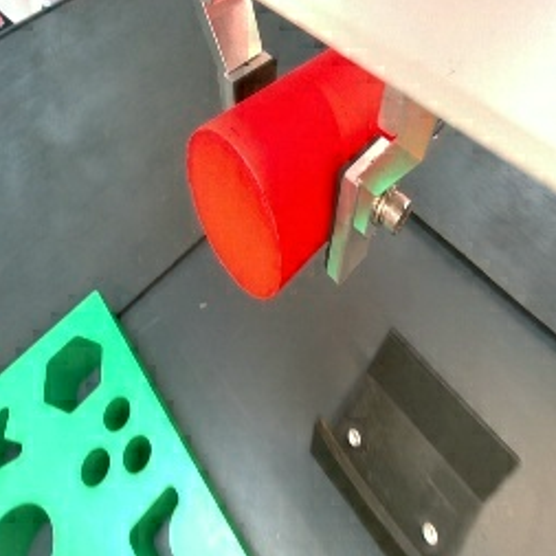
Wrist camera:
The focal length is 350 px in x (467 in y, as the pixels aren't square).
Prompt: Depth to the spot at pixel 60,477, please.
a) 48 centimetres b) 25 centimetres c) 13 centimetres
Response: b

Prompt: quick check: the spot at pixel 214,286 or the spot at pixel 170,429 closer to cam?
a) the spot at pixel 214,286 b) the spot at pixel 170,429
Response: b

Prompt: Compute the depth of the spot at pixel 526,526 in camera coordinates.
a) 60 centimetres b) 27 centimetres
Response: b

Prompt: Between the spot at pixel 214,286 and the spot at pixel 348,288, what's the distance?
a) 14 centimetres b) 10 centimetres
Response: a

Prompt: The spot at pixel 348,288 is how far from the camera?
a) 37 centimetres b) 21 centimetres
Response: a

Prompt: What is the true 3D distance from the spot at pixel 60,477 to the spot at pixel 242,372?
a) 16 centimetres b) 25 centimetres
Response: a

